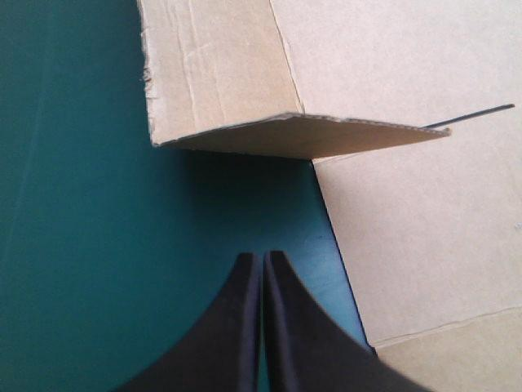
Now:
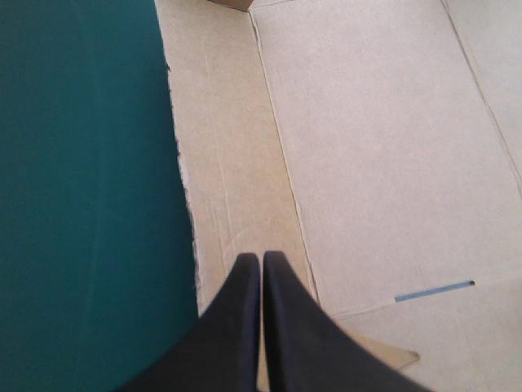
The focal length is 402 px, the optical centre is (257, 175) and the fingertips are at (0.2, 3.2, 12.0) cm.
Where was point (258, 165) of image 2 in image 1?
out of view
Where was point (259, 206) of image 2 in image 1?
[234, 24]
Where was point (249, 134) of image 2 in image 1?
out of view
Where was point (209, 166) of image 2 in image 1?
out of view
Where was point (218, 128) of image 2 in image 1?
out of view
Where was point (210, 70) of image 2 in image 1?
out of view
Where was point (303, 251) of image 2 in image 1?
[291, 84]
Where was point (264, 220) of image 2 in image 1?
[241, 41]
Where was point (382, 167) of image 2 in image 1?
out of view
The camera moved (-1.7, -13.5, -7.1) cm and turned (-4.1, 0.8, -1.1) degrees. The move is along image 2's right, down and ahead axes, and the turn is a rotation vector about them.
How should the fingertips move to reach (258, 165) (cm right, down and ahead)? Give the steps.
In image 1: out of view, so can't triangulate
Depth by eye ≈ 33.2 cm
Right of the camera = (x − centre x) × depth / focal length = (258 − 257) × 33.2 / 402 = 0.1 cm
Down from the camera = (y − centre y) × depth / focal length = (165 − 175) × 33.2 / 402 = -0.8 cm
From the fingertips = (right, down, depth) − fingertips = (0.1, -0.8, 33.2) − (0.2, 3.2, 12.0) = (-0.1, -4.0, 21.2) cm
Would the fingertips close on that exact spot? no
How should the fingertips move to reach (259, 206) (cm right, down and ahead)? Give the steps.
In image 1: (234, 24)
Lens distortion: small
Without the rotation = (234, 24) rotated by (4.1, -0.8, 1.1) degrees = (231, -10)
Disparity in y = -10 − 206 = -216 px
Pixels from centre = -10 − 175 = -185 px
Depth = (focal length × move down − pixels from centre × move ahead) / disparity = (402 × (-13.5) − (-185) × (-7.1)) / (-216) = (-5427 − 1313.5) / (-216) = -6740.5 / (-216) = 31.2 cm
Right of the camera = (x − centre x) × depth / focal length = (259 − 257) × 31.2 / 402 = 0.2 cm
Down from the camera = (y − centre y) × depth / focal length = (206 − 175) × 31.2 / 402 = 2.4 cm
From the fingertips = (right, down, depth) − fingertips = (0.2, 2.4, 31.2) − (0.2, 3.2, 12.0) = (0.0, -0.8, 19.2) cm
Would the fingertips close on that exact spot? no
